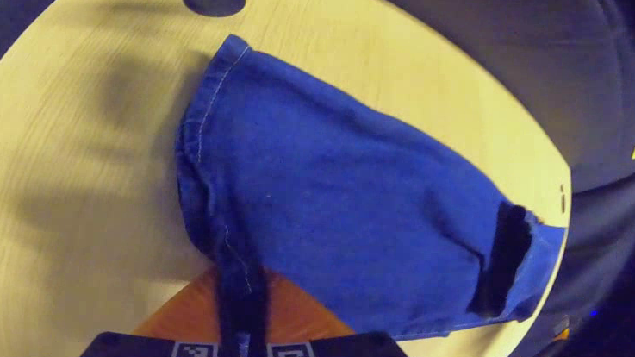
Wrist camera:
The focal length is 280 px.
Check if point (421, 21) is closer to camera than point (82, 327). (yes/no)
No

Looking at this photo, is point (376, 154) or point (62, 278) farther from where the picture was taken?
It's point (376, 154).

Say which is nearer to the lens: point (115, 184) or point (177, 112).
Point (115, 184) is closer to the camera.

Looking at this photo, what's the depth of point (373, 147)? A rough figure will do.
Approximately 199 mm.

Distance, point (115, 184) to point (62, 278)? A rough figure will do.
Somewhere around 84 mm.

